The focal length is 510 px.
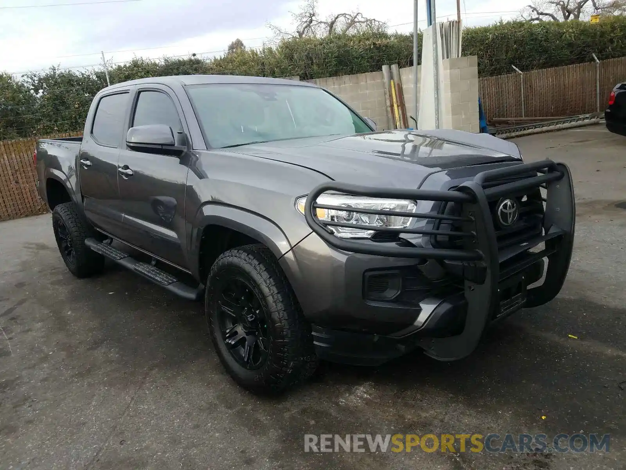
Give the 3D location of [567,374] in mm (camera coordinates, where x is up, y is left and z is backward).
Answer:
(-769, -1406, -2812)

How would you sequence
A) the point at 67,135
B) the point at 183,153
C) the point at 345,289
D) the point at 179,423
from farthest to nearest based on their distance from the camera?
the point at 67,135
the point at 183,153
the point at 179,423
the point at 345,289

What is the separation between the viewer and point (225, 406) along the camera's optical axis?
2.80 meters

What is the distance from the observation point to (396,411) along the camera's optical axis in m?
2.62

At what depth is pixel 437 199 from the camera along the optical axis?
7.06 ft

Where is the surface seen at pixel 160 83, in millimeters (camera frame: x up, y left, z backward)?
(1097, 1108, -3699)

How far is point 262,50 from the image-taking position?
46.1ft

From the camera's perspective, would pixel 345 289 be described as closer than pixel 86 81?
Yes

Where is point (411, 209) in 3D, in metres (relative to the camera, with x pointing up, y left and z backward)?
(0.12, -0.45, -2.34)

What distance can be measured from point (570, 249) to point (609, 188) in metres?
5.16

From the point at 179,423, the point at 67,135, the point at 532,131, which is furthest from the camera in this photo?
the point at 532,131

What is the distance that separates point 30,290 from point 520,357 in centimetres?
464

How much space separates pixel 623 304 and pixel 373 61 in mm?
11855

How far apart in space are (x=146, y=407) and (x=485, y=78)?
1471 centimetres

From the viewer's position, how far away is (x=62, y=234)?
5387 millimetres

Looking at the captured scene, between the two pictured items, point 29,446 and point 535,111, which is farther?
point 535,111

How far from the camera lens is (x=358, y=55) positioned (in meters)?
14.0

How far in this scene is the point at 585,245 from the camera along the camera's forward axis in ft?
16.1

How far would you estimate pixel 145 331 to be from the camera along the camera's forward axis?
3943 millimetres

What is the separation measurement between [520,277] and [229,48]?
13402 mm

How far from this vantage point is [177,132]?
10.8 ft

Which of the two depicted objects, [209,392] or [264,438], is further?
[209,392]

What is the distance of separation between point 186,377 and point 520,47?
1614 centimetres
